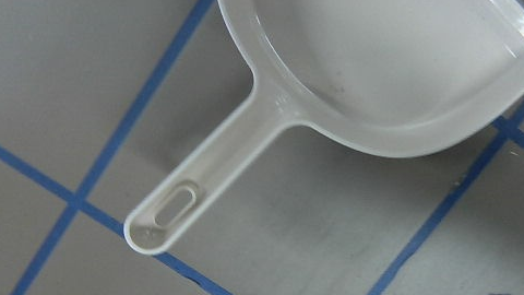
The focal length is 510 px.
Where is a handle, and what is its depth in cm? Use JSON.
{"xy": [226, 152], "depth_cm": 34.8}
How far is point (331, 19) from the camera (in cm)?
36.8
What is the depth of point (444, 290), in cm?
42.1
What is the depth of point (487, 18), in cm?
36.9
